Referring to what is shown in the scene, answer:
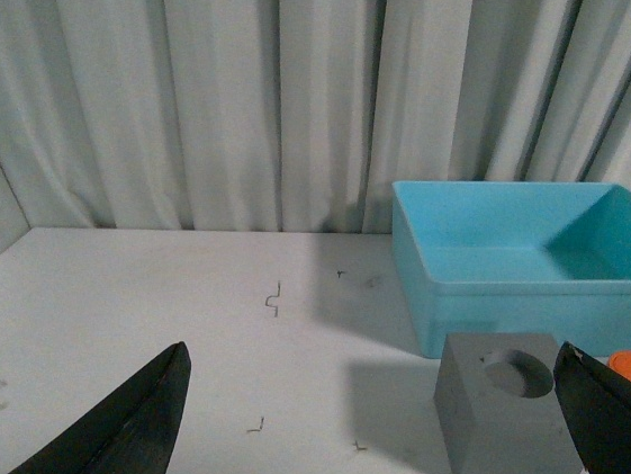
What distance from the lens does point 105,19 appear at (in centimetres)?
51.5

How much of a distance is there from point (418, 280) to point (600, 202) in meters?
0.35

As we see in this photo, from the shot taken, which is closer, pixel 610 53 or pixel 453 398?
pixel 453 398

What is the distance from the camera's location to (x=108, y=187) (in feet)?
2.10

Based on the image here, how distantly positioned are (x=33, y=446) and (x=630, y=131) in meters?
0.76

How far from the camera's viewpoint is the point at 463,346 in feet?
1.17

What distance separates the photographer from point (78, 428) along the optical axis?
0.07 m

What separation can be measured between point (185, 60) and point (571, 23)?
47.0 centimetres

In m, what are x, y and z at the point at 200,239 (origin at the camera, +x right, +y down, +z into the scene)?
(-0.169, 0.004, 0.665)

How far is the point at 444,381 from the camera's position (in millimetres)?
372

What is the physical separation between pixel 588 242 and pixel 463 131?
0.833 ft

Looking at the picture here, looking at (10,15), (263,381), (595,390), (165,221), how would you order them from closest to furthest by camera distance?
(595,390) < (263,381) < (10,15) < (165,221)

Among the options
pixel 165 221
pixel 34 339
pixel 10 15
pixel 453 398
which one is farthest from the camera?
pixel 165 221

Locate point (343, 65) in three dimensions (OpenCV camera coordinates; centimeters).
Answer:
(3.5, -20.9, 55.6)

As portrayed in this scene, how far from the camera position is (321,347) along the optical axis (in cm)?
47.1

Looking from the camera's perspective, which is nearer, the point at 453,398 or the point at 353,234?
the point at 453,398

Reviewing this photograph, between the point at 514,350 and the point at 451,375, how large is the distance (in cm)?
5.4

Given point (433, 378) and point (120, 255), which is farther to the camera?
point (120, 255)

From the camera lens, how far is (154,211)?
2.187 feet

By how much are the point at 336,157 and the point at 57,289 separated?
0.40 metres

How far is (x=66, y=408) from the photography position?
0.40 meters

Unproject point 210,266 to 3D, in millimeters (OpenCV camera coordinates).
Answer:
(-140, 39, 601)

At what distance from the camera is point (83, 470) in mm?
63
